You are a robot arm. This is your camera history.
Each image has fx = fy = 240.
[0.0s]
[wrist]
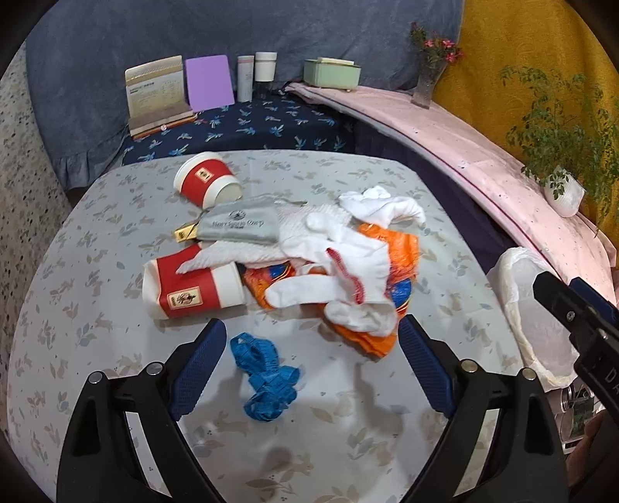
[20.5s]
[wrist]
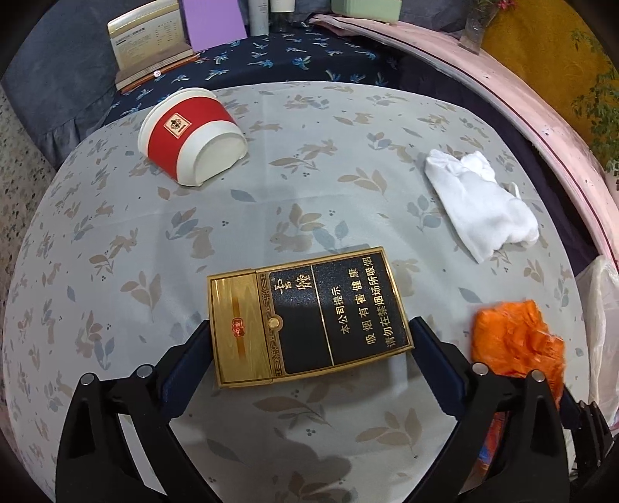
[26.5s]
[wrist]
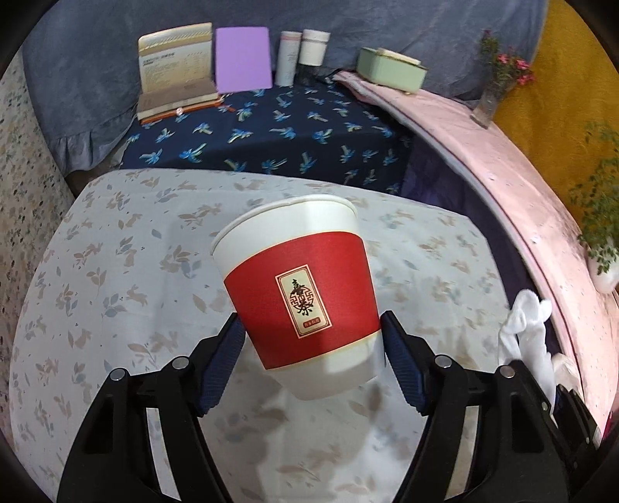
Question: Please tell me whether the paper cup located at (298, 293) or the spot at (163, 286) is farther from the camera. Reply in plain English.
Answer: Of the paper cup located at (298, 293) and the spot at (163, 286), the camera is farther from the spot at (163, 286).

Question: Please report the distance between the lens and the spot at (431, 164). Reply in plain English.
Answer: The range from the camera to the spot at (431, 164) is 0.581 meters.

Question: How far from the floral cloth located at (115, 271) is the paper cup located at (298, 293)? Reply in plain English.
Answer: The real-world distance between the paper cup located at (298, 293) and the floral cloth located at (115, 271) is approximately 0.227 meters.

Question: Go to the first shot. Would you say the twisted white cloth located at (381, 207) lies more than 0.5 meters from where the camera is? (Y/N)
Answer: N

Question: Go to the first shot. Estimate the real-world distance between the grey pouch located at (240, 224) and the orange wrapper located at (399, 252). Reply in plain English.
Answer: From the grey pouch located at (240, 224) to the orange wrapper located at (399, 252) it is 0.171 meters.

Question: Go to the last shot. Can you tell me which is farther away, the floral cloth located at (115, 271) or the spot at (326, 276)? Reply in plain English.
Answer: When the floral cloth located at (115, 271) and the spot at (326, 276) are compared by camera distance, the farther is the floral cloth located at (115, 271).

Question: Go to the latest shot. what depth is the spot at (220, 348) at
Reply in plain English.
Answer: Measured from the camera, the spot at (220, 348) is 0.082 meters away.

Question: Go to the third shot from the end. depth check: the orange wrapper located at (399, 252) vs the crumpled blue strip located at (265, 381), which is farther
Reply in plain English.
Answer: Between the orange wrapper located at (399, 252) and the crumpled blue strip located at (265, 381), the one lying at greater depth is the orange wrapper.

